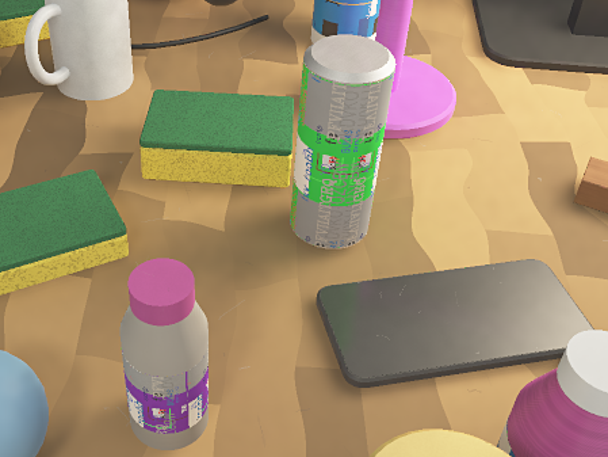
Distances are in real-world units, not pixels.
**How far are pixel (601,440) and pixel (539,110) from each other?**
~41.4cm

**Estimate the camera's range to the phone at pixel (448,322).**
~47.2cm

**Length of the straight line joining pixel (605,25) and pixel (360,156)?**
~39.4cm

**Compute the depth of pixel (605,25) in camera coordinates.**
~74.5cm

**What's the camera depth reading for pixel (360,156)?**
~47.0cm

**Do you think pixel (539,110) or pixel (601,440) is closer to the camera?**
pixel (601,440)

**Along the viewing direction, how far away is pixel (118,391)?**
~42.4cm

**i need the depth for pixel (309,113)**
~45.8cm

